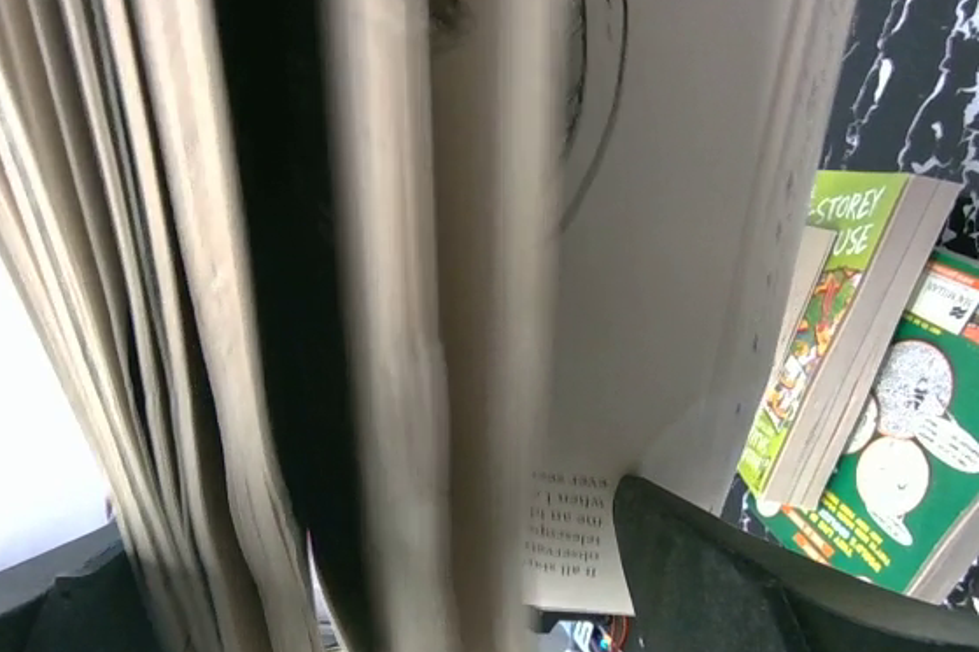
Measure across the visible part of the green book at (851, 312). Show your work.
Real size ≈ 19.5 cm
Edge pixels: (800, 505), (889, 174)
Size in pixels = √((889 − 800)² + (505 − 174)²) = 343 px
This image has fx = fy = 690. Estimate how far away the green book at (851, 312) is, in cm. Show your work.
Depth = focal length × real size / size in pixels = 690 × 19.5 / 343 = 39.2 cm
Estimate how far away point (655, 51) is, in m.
0.10
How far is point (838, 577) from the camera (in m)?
0.09
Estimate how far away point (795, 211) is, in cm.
11.3
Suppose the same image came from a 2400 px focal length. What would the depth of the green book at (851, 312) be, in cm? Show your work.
Depth = focal length × real size / size in pixels = 2400 × 19.5 / 343 = 136.4 cm
